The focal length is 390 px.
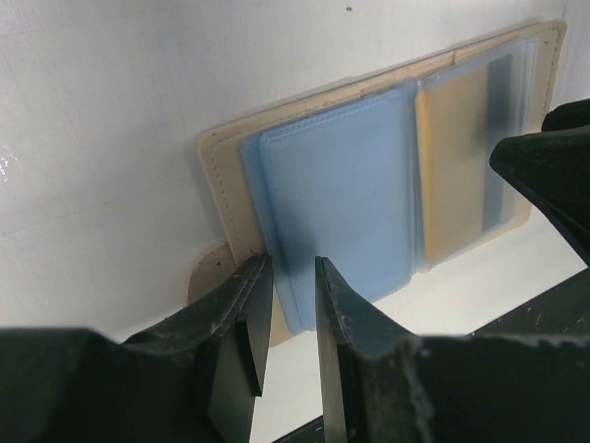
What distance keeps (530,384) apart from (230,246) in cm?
12.2

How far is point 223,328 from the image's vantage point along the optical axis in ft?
0.26

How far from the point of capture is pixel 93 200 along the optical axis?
117 millimetres

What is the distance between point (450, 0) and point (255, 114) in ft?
0.27

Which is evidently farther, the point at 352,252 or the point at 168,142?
the point at 352,252

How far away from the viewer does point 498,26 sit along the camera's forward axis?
0.15 meters

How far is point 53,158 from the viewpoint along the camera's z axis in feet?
0.35

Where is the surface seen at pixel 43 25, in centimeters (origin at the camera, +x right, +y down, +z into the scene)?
(-6.0, -4.6, 9.3)

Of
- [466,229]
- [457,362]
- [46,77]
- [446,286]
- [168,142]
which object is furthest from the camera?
[446,286]

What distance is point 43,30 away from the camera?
9.4cm

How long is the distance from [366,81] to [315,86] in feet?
0.07

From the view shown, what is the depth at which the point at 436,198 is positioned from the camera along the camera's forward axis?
178 millimetres

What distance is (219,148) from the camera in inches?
4.90

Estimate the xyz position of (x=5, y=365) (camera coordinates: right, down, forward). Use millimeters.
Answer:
(-24, 12, 32)

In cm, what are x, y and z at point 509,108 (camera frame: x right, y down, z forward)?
(9.6, -5.0, 17.1)

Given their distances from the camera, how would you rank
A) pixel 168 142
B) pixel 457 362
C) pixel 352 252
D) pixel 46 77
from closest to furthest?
pixel 457 362 → pixel 46 77 → pixel 168 142 → pixel 352 252

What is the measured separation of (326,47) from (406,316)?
0.15m

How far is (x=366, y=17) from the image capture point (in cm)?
12.5

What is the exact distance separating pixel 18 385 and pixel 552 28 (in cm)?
20.7

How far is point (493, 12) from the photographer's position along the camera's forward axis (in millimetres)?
145

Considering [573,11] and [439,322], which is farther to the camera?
[439,322]

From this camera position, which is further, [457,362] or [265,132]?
[265,132]
